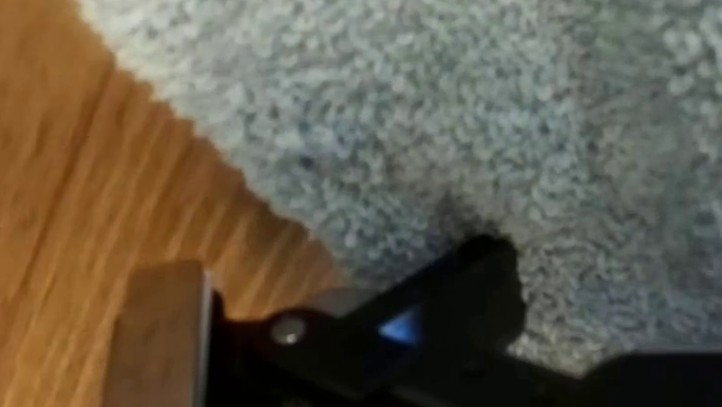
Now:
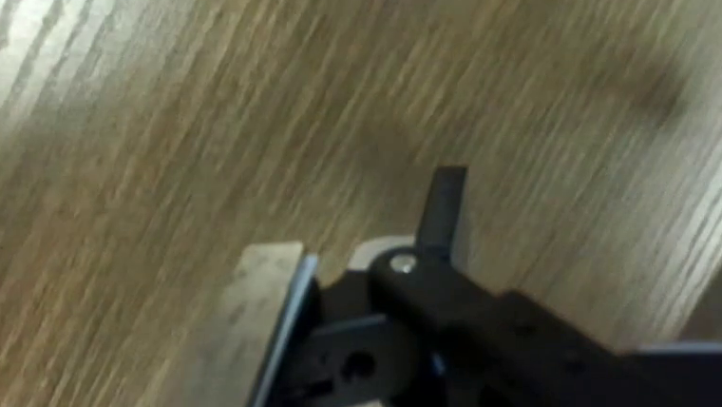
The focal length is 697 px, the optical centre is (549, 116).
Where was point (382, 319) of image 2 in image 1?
on the gripper
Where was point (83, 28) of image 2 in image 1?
out of view
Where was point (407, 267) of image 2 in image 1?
on the gripper
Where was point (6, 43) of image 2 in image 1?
out of view
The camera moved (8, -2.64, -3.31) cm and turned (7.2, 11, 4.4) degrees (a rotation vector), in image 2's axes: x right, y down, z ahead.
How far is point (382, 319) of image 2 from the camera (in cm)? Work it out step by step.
In image 1: it moves with the camera, so can't triangulate
Depth ≈ 10.7 cm
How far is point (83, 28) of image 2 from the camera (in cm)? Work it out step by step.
In image 1: out of view, so can't triangulate
Depth ≈ 13.9 cm
